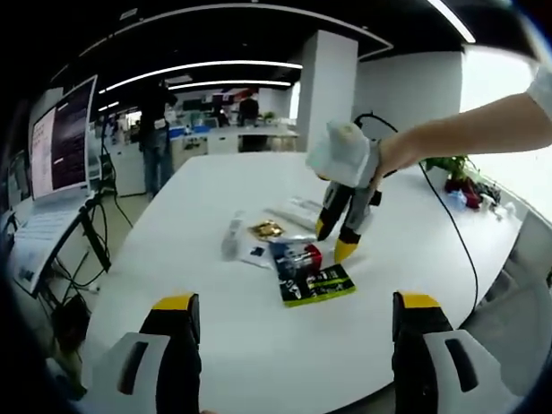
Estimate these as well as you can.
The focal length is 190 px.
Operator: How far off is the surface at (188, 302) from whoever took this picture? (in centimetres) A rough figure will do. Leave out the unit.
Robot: 9
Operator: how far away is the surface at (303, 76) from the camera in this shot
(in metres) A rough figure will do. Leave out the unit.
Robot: 2.53
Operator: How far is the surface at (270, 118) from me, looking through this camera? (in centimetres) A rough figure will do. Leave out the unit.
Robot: 489
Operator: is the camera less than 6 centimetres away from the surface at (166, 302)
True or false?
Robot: false
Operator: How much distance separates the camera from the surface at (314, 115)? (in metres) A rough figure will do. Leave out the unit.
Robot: 2.53
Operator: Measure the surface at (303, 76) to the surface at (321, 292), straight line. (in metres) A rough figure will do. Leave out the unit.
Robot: 3.21
